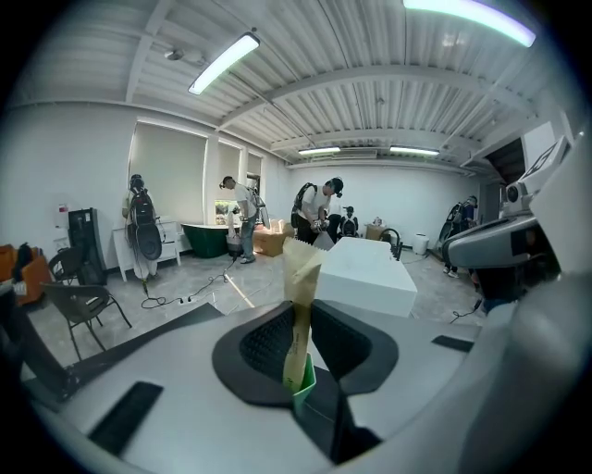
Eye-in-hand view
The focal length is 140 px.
Question: Is the surface at (341,145) in front of the surface at (169,254), as seen from the camera? Return a boolean.
Answer: False

Question: So is the surface at (219,159) further from the camera than 5.7 ft, would you say? Return a boolean.
Answer: True

Question: How far is the surface at (219,159) to the surface at (414,191), in feet?
Answer: 17.8 ft.

Question: Distance of the surface at (170,194) from the lens, in feet?
Answer: 6.8 ft.

